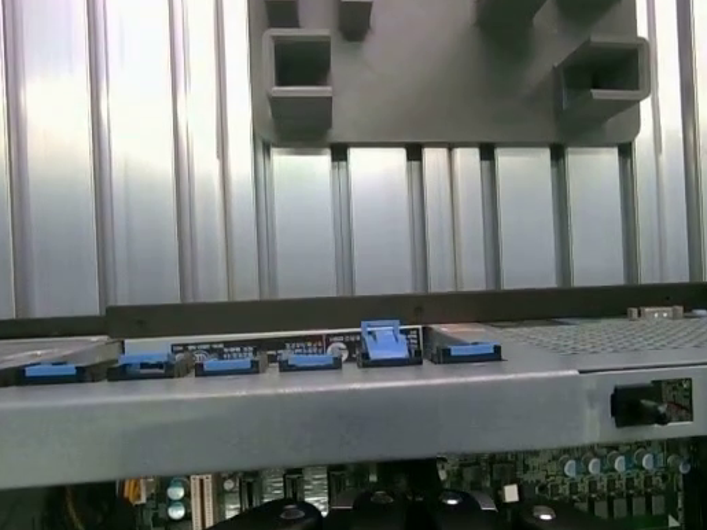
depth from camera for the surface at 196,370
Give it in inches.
I'd estimate 5.2 inches.

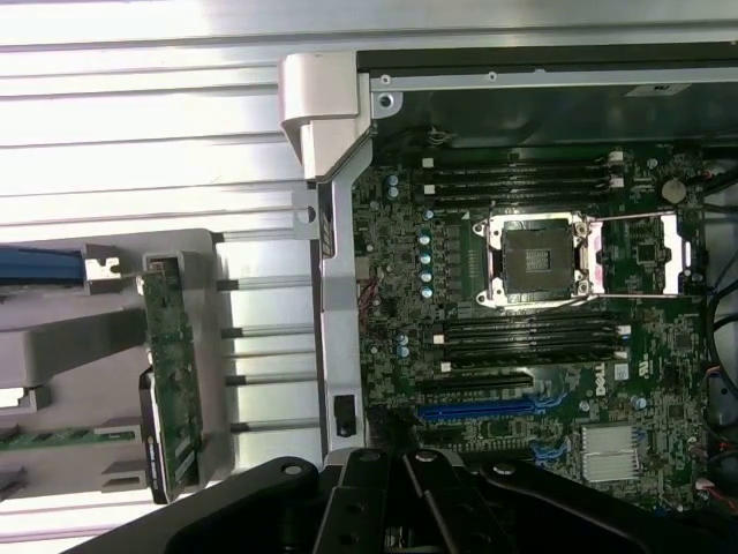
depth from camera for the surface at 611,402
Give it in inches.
I'd estimate 14.6 inches.

